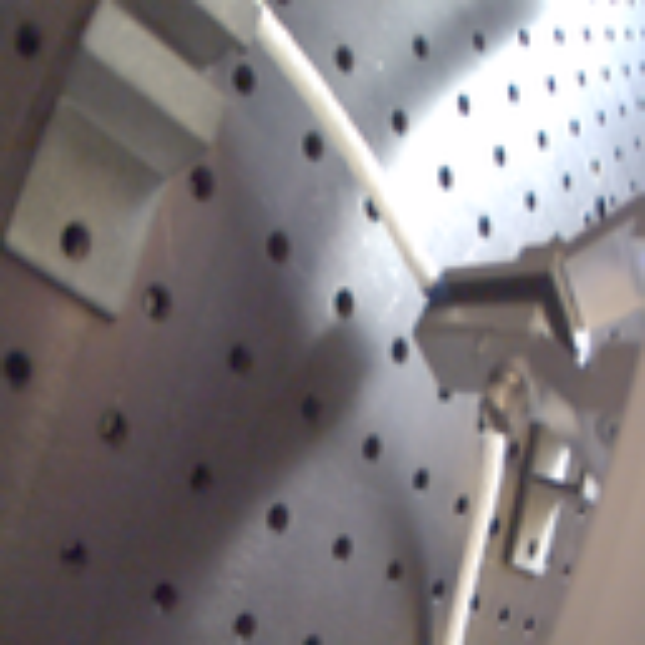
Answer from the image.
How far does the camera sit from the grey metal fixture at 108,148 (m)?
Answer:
0.108 m
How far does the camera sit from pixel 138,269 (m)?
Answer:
0.117 m
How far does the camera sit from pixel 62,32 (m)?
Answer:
0.103 m
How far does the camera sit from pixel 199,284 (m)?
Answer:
0.126 m
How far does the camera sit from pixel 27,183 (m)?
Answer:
0.097 m
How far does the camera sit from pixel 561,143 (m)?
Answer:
0.229 m
